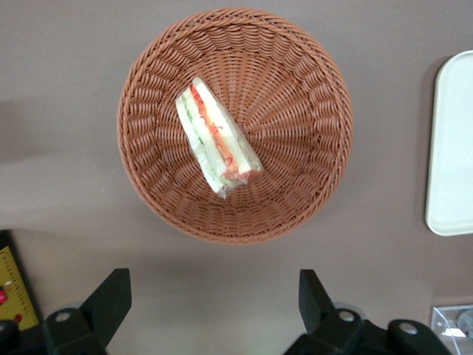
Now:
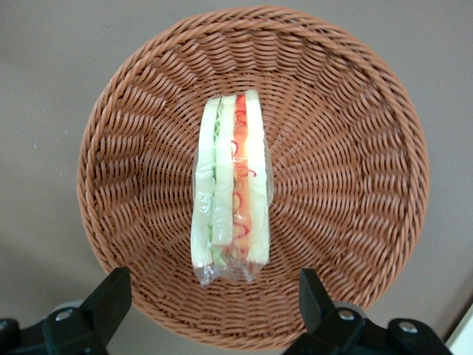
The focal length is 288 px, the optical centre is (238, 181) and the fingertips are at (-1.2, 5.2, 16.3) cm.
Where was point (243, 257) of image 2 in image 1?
[237, 173]
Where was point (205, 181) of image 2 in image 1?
[198, 147]
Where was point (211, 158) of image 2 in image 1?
[194, 134]
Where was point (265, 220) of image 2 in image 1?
[239, 148]
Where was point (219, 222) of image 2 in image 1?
[215, 164]
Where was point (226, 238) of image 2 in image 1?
[222, 169]
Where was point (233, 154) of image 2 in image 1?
[205, 124]
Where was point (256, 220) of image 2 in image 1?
[233, 150]
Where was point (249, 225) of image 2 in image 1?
[231, 156]
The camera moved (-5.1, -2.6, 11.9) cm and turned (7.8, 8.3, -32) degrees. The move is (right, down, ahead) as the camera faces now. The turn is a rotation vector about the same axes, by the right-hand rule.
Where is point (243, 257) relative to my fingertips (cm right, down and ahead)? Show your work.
In image 1: (237, 173)
Lens distortion: small
Without the rotation = (237, 173) rotated by (-7.8, -8.3, 32) degrees = (191, 200)
Shift in y = 200 - 257 = -57 px
Pixels from centre = 200 - 181 = 19 px
Depth = (focal length · move down - pixels from centre · move ahead) / shift = (288 · (-2.6) - 19 · 11.9) / (-57) = (-748.8 - 226.1) / (-57) = -974.9 / (-57) = 17.1 cm
Right of the camera = (x - centre x) · depth / focal length = (243 - 238) · 17.1 / 288 = 0.3 cm
Down from the camera = (y - centre y) · depth / focal length = (257 - 181) · 17.1 / 288 = 4.5 cm
Offset = (right, down, depth) - fingertips = (0.3, 4.5, 17.1) - (-1.2, 5.2, 16.3) = (1.5, -0.7, 0.8) cm
Between the fingers? maybe
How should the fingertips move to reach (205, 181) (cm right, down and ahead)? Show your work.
In image 1: (198, 147)
Lens distortion: small
Without the rotation = (198, 147) rotated by (-7.8, -8.3, 32) degrees = (171, 156)
Shift in x = 171 - 205 = -34 px
Pixels from centre = 171 - 238 = -67 px
Depth = (focal length · move right - pixels from centre · move ahead) / shift = (288 · (-5.1) - (-67) · 11.9) / (-34) = (-1468.8 - (-797.3)) / (-34) = -671.5 / (-34) = 19.8 cm
Right of the camera = (x - centre x) · depth / focal length = (205 - 238) · 19.8 / 288 = -2.3 cm
Down from the camera = (y - centre y) · depth / focal length = (181 - 181) · 19.8 / 288 = 0.0 cm
Offset = (right, down, depth) - fingertips = (-2.3, 0.0, 19.8) - (-1.2, 5.2, 16.3) = (-1.1, -5.2, 3.5) cm
Between the fingers? no
